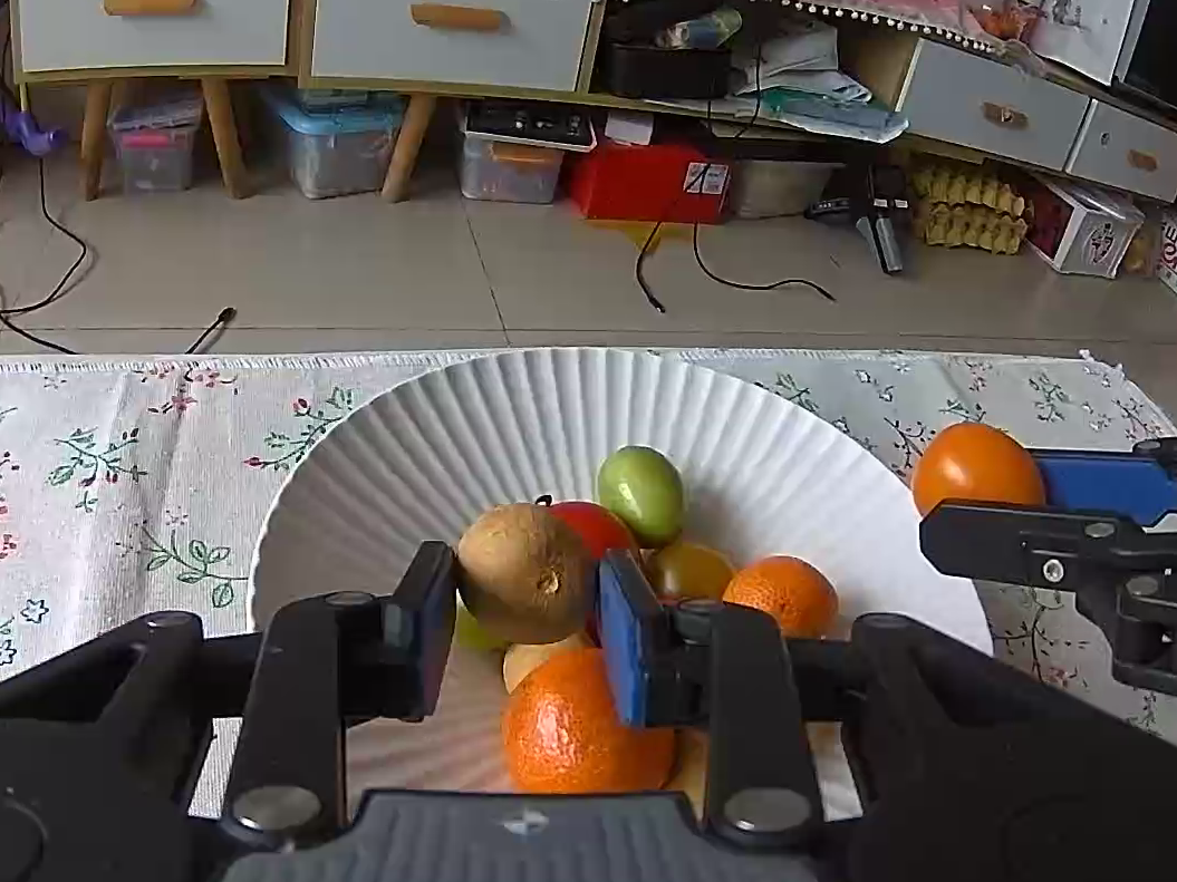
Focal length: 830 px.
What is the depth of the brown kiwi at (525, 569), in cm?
15.8
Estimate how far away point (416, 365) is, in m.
0.33
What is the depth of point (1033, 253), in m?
1.48
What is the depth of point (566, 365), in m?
0.29
